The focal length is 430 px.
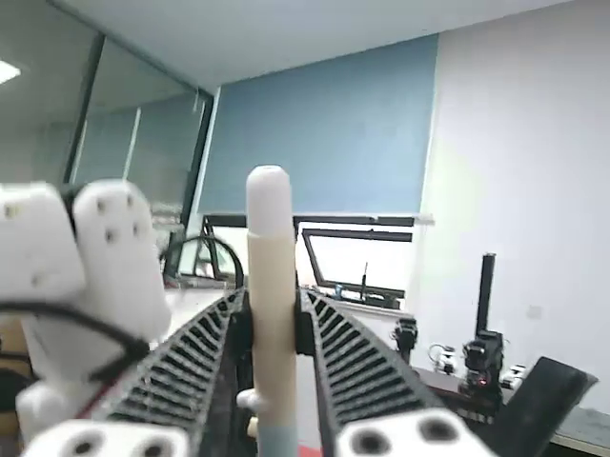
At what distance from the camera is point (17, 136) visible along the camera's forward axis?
8.615 feet

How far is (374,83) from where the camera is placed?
2.606 meters

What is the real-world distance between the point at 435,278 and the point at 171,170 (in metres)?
2.212

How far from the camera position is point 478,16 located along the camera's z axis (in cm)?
225.5

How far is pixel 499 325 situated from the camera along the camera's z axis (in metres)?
1.954

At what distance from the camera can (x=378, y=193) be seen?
244.3 centimetres

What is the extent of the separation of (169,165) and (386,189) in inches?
71.64

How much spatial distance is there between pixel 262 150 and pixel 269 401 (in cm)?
298.8

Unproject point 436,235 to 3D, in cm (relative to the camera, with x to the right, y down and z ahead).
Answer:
(69.3, 6.4, 220.4)

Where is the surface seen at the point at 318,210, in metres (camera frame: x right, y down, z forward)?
(0.116, -0.076, 2.667)

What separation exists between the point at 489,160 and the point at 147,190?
2.389 meters

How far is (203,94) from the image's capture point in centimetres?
358.2

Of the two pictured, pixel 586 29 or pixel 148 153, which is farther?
pixel 148 153

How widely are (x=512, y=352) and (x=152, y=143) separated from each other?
274.1 centimetres

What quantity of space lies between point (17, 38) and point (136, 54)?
76.5 centimetres

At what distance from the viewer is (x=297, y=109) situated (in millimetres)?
2931

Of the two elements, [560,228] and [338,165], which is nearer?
[560,228]

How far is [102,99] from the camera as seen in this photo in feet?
9.852

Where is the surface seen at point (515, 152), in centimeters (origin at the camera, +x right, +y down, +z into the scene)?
(101.8, -33.3, 205.4)

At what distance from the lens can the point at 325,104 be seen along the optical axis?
2.792m

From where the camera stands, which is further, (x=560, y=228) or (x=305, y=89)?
(x=305, y=89)
